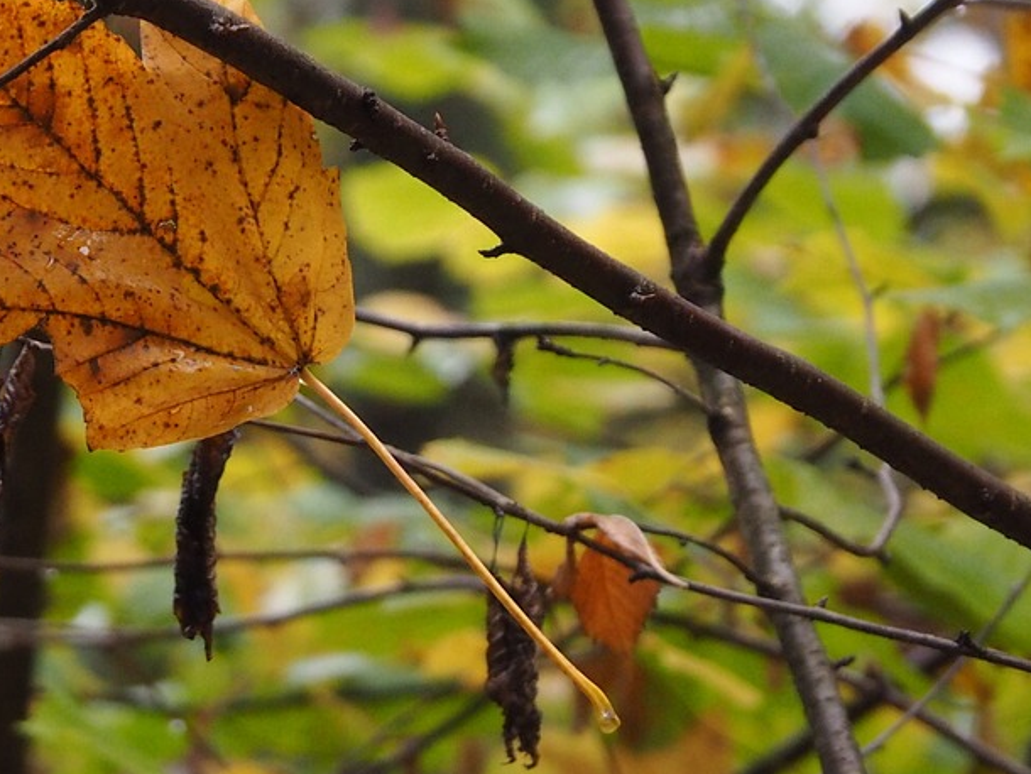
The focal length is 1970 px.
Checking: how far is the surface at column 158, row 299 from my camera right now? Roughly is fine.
~0.42 meters
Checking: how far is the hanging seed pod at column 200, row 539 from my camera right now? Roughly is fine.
~0.45 meters
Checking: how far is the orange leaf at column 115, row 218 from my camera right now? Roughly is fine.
~0.42 meters
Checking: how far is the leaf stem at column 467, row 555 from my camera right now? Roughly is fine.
~0.40 meters
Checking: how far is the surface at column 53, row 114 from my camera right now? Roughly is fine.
~0.41 meters
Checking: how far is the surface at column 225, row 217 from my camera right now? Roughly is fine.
~0.42 meters
